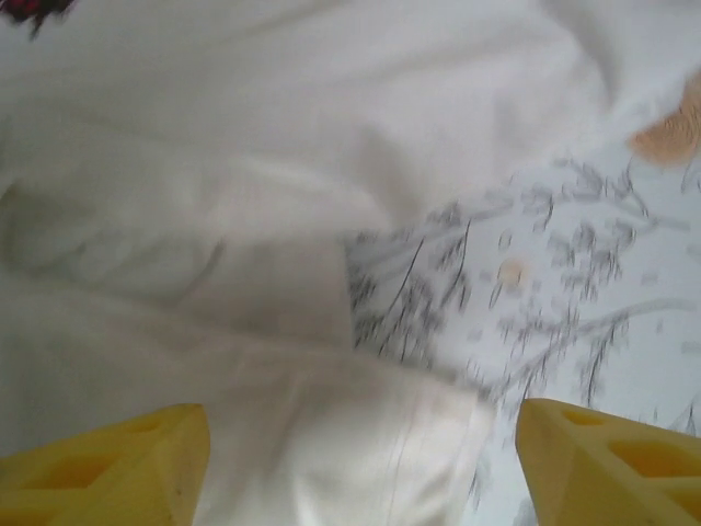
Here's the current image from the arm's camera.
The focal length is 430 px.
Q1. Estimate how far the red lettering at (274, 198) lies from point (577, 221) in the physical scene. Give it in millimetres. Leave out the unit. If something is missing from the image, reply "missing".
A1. missing

Q2. Check whether the camera can see a pale cloth. Yes or no?
A2. Yes.

